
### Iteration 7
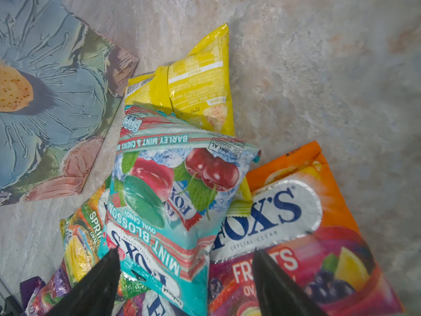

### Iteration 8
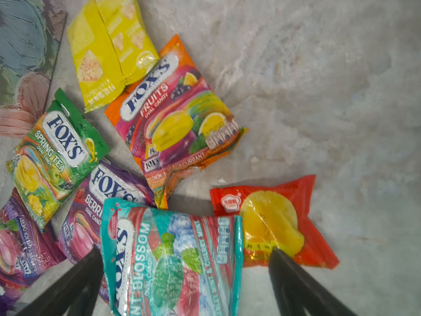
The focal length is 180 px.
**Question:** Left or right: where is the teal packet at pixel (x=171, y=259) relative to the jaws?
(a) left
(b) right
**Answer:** a

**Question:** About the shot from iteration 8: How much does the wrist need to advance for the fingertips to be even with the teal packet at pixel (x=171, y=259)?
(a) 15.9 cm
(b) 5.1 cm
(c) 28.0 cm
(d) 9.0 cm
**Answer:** b

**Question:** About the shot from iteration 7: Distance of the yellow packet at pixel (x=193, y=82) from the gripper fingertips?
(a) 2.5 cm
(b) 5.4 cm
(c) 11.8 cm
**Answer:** c

